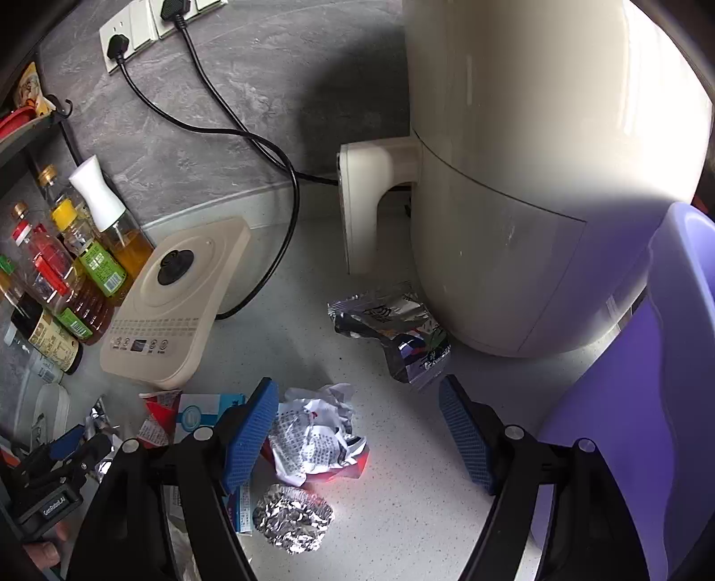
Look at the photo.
**Question:** Is the spot at pixel (315, 195) nearer than 500 mm to the camera or not? Answer yes or no.
**Answer:** Yes.

**Question:** Is the spot at pixel (479, 332) nearer than 100 mm to the camera or not? Answer yes or no.
**Answer:** No.

**Question:** Is the spot at pixel (533, 423) nearer than 90 mm to the camera or not? Answer yes or no.
**Answer:** No.

**Question:** Is the spot at pixel (503, 163) nearer than 60 mm to the camera or not? Answer yes or no.
**Answer:** No.

**Question:** Is the spot at pixel (190, 338) nearer than 400 mm to the camera or not? Answer yes or no.
**Answer:** Yes.

